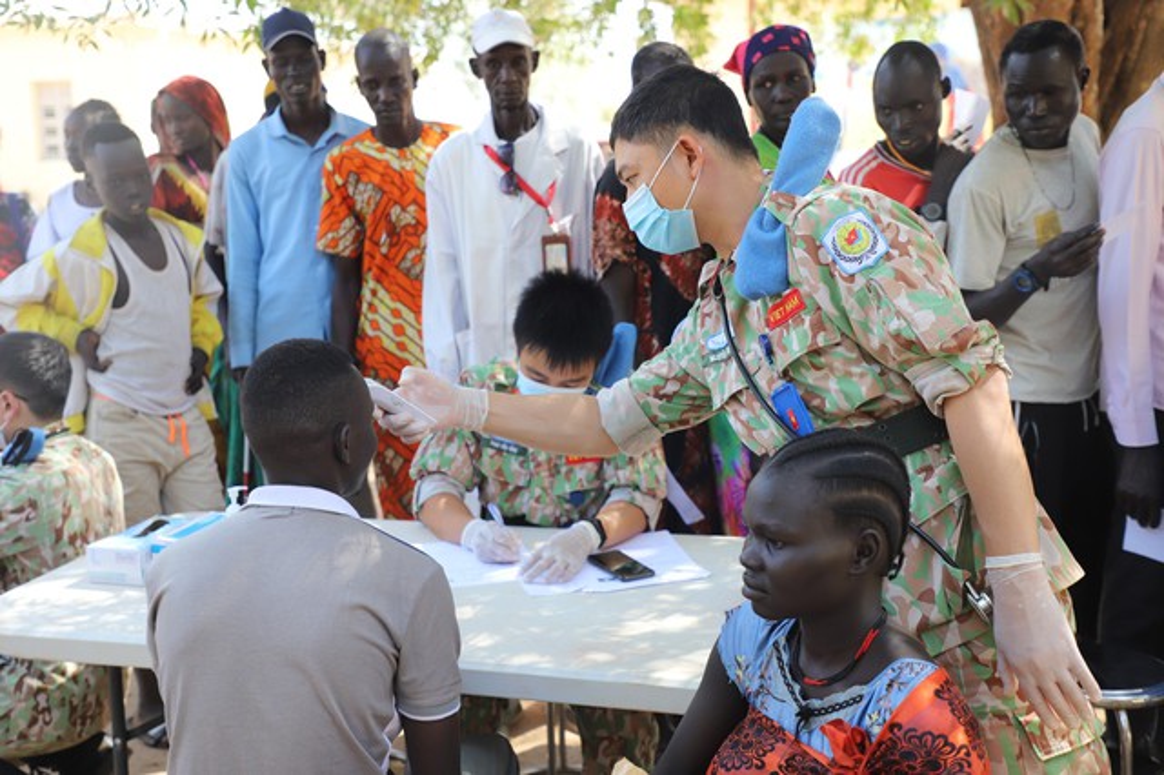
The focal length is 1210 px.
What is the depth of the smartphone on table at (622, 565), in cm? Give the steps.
Edge pixels: (588, 558), (655, 574)
True size ≈ 16.1 cm
Size in pixels = √((655 − 588)² + (574 − 558)²) = 69 px
Distance = focal length × true size ÷ size in pixels = 1210 × 16.1 ÷ 69 = 282.3 cm
